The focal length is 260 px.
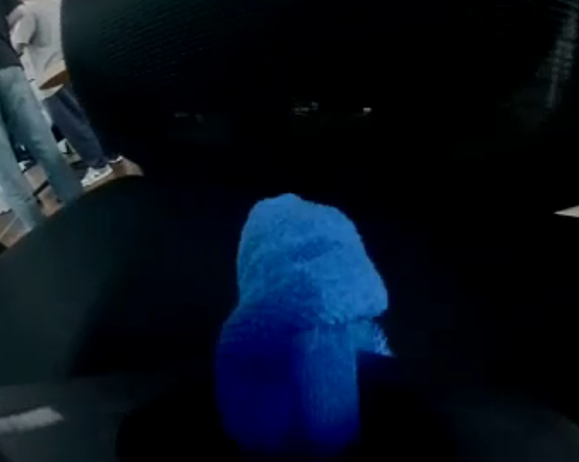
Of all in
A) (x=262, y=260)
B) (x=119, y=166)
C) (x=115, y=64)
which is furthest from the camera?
(x=119, y=166)

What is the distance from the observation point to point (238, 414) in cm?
6.8

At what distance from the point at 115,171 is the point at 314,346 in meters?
2.28

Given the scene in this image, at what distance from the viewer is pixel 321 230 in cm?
8.9

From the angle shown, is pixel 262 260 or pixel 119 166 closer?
pixel 262 260

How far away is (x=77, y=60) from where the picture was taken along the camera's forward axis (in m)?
0.17

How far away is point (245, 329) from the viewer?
7.2 centimetres

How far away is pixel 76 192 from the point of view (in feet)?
4.03

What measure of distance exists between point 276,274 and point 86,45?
248 millimetres

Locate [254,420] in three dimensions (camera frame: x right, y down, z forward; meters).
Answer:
(-0.010, 0.056, 0.067)

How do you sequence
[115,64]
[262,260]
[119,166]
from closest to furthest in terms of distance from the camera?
[262,260], [115,64], [119,166]

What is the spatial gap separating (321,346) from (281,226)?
4.2 centimetres

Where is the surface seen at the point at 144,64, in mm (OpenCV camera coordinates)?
(-117, -133, 169)

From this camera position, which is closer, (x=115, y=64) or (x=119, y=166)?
(x=115, y=64)

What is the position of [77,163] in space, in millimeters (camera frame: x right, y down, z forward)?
(-1868, -576, 1870)

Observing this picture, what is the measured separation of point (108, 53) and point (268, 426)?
26.2cm

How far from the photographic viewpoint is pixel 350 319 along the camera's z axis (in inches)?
2.86

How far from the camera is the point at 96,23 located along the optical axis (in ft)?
0.45

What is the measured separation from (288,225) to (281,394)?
0.176 feet

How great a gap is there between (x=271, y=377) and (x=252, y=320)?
17 mm

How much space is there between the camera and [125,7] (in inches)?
4.99

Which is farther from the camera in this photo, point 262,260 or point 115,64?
point 115,64

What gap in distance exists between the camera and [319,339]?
0.227 feet
